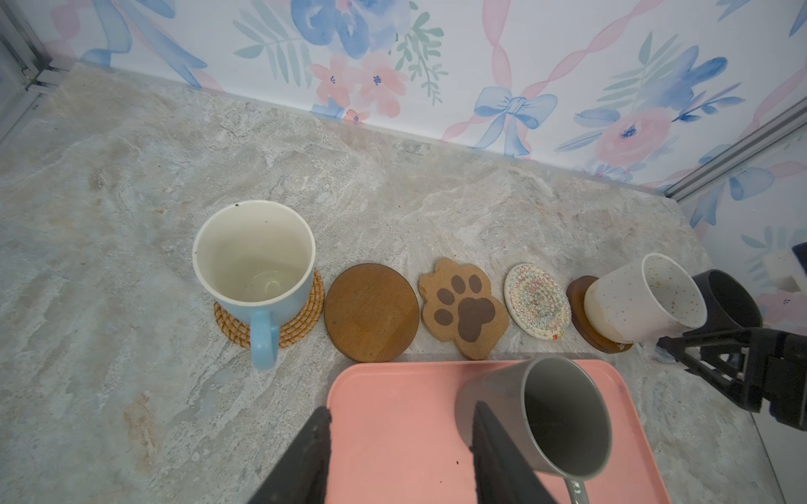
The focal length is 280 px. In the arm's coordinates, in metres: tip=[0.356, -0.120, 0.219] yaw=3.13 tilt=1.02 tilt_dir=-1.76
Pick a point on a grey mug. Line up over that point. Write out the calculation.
Grey mug: pixel (563, 418)
Spot straight below the gripper: (335, 433)
Error right in the image ≈ 0.196 m
Error up in the image ≈ 0.008 m
Image right, in the arm's axes = (cos(yaw), sin(yaw)) = (cos(3.13), sin(3.13)) = (-1.000, 0.012)
Image up, in the arm's axes = (-sin(yaw), cos(yaw)) = (-0.012, -1.000)
Move = error right * image right + error up * image up = 0.196 * (-1.000, 0.012) + 0.008 * (-0.012, -1.000) = (-0.196, -0.006) m
Goal = tip + move = (0.356, -0.120) + (-0.196, -0.006) = (0.160, -0.126) m
Length of the move = sqrt((-0.196)^2 + (-0.006)^2) = 0.196 m
Lined up already (within 0.02 m)? 0.196 >= 0.02, so no
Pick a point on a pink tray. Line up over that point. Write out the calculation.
Pink tray: pixel (394, 437)
Spot straight below the gripper: (335, 433)
Error right in the image ≈ 0.056 m
Error up in the image ≈ -0.003 m
Image right, in the arm's axes = (cos(yaw), sin(yaw)) = (cos(3.13), sin(3.13)) = (-1.000, 0.012)
Image up, in the arm's axes = (-sin(yaw), cos(yaw)) = (-0.012, -1.000)
Move = error right * image right + error up * image up = 0.056 * (-1.000, 0.012) + (-0.003) * (-0.012, -1.000) = (-0.056, 0.004) m
Goal = tip + move = (0.356, -0.120) + (-0.056, 0.004) = (0.300, -0.116) m
Length of the move = sqrt((-0.056)^2 + 0.004^2) = 0.056 m
Lined up already (within 0.02 m)? 0.056 >= 0.02, so no
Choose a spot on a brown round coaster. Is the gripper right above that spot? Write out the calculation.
Brown round coaster: pixel (577, 301)
Spot straight below the gripper: (335, 433)
Error right in the image ≈ 0.330 m
Error up in the image ≈ 0.152 m
Image right, in the arm's axes = (cos(yaw), sin(yaw)) = (cos(3.13), sin(3.13)) = (-1.000, 0.012)
Image up, in the arm's axes = (-sin(yaw), cos(yaw)) = (-0.012, -1.000)
Move = error right * image right + error up * image up = 0.330 * (-1.000, 0.012) + 0.152 * (-0.012, -1.000) = (-0.332, -0.148) m
Goal = tip + move = (0.356, -0.120) + (-0.332, -0.148) = (0.024, -0.268) m
Length of the move = sqrt((-0.332)^2 + (-0.148)^2) = 0.363 m
Lined up (within 0.02 m)? 0.363 >= 0.02, so no
